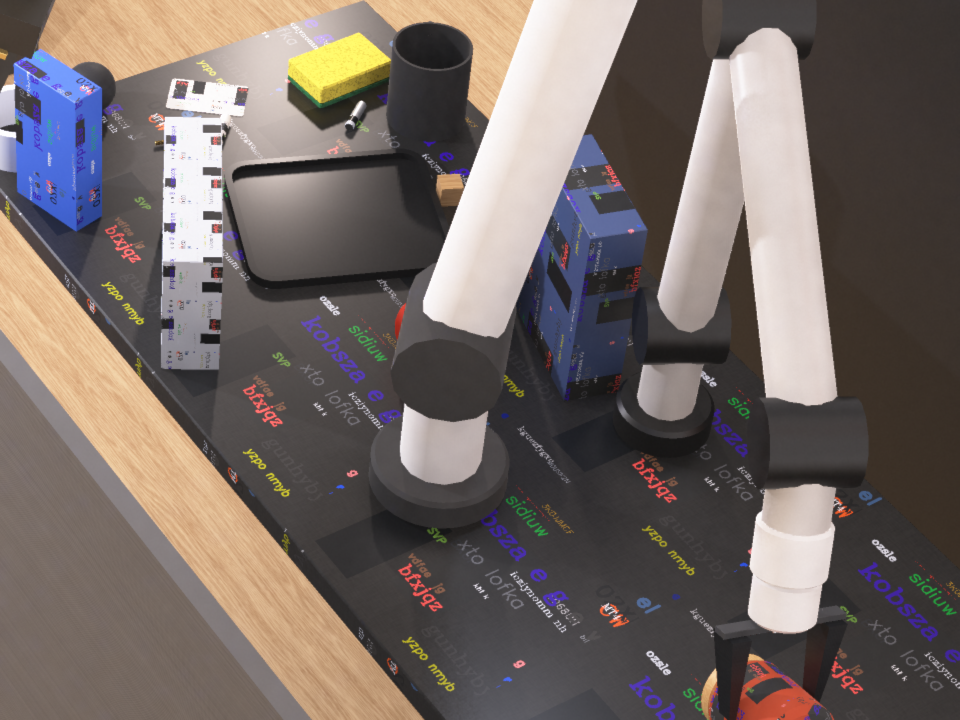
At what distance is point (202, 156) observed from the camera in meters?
2.685

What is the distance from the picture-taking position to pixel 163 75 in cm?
300.8

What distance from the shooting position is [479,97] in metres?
4.553

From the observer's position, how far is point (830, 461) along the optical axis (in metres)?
2.144

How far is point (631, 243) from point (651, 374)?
0.134 metres

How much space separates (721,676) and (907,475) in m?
0.962

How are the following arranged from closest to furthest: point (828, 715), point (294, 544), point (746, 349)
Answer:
point (828, 715), point (294, 544), point (746, 349)

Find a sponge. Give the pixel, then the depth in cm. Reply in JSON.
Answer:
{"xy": [339, 70], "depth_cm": 299.9}

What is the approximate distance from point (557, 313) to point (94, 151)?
0.511 meters

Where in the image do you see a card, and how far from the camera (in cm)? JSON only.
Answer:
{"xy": [207, 97], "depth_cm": 298.6}

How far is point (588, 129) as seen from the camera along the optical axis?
11.328 ft

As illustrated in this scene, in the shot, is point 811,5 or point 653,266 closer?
point 811,5

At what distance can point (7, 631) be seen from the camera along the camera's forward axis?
8.980 ft

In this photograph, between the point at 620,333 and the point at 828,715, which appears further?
the point at 620,333

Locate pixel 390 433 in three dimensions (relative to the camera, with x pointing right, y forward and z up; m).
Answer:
(-0.086, 2.578, -0.071)

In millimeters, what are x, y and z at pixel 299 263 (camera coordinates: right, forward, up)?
(-189, 2793, 101)

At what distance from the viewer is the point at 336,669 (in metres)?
3.605

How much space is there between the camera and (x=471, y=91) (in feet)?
14.972

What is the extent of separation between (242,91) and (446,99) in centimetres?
24.0
